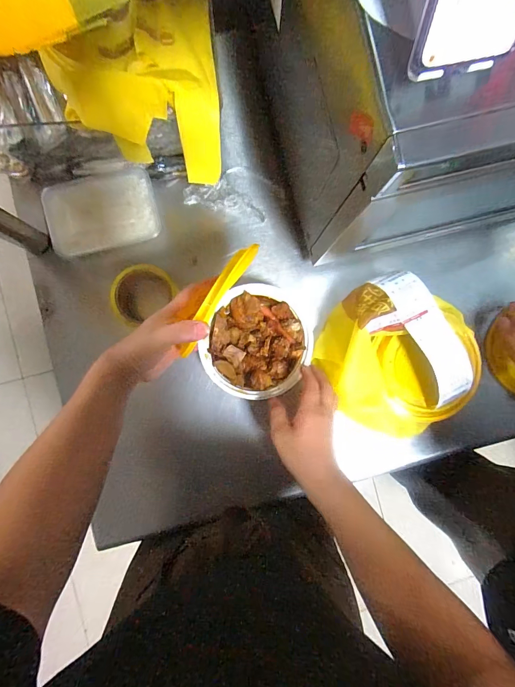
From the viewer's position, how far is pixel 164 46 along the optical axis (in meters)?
0.408

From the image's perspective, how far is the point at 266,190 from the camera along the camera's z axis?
22.98 inches

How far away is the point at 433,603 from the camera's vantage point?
13.86 inches

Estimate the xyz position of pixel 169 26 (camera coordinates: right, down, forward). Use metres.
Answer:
(-0.102, -0.366, 0.405)

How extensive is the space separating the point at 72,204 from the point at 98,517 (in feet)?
1.600

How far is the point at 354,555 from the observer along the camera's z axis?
393 millimetres

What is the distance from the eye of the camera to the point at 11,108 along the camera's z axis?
1.616 ft

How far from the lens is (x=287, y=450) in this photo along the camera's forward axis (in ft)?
1.425

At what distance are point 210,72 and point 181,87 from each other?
0.051 meters

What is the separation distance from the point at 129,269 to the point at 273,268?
22.8 cm

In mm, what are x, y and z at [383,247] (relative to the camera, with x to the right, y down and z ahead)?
(207, -158, 577)

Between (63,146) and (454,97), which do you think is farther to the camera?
(63,146)

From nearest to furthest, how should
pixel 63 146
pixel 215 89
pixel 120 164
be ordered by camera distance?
pixel 215 89 → pixel 63 146 → pixel 120 164

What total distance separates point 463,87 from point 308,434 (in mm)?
366

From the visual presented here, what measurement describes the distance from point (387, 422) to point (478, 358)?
0.171 m

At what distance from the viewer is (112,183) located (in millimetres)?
537

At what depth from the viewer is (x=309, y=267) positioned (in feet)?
1.948

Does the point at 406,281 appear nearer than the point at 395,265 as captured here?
Yes

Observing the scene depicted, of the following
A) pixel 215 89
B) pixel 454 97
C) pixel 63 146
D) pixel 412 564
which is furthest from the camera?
pixel 63 146

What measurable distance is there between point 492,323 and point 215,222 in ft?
1.619

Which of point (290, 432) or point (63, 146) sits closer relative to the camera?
point (290, 432)

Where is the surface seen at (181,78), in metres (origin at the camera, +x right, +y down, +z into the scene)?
(-0.088, -0.303, 0.402)

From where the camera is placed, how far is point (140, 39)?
400 millimetres
